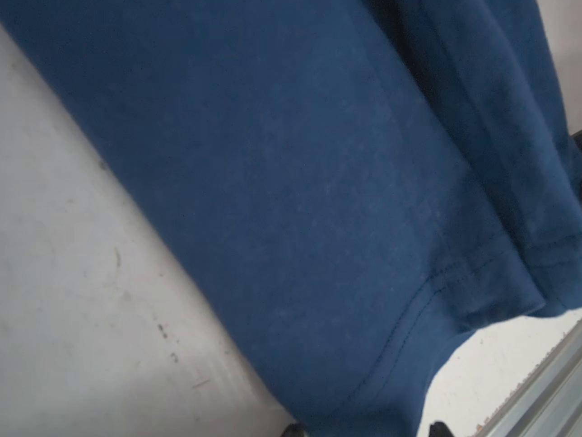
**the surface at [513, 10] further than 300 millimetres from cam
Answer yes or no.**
no

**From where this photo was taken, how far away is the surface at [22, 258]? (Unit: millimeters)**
about 83 millimetres

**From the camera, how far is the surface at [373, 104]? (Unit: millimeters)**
about 94 millimetres

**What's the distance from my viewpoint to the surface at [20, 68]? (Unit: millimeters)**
about 87 millimetres

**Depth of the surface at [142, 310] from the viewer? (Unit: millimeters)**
about 88 millimetres

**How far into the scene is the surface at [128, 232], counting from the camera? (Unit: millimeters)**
about 89 millimetres

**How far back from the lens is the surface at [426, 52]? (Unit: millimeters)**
about 93 millimetres

